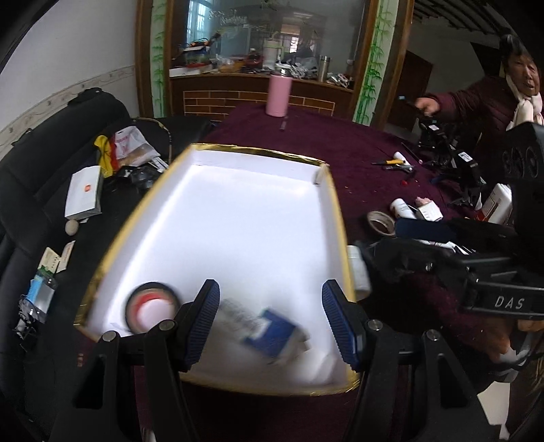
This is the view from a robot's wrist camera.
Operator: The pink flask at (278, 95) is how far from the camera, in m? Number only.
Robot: 0.558
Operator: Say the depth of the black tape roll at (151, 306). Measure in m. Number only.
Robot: 0.155
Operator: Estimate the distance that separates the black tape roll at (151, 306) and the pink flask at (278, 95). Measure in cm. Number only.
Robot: 64.4
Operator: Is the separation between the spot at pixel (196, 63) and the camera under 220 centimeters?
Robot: Yes.
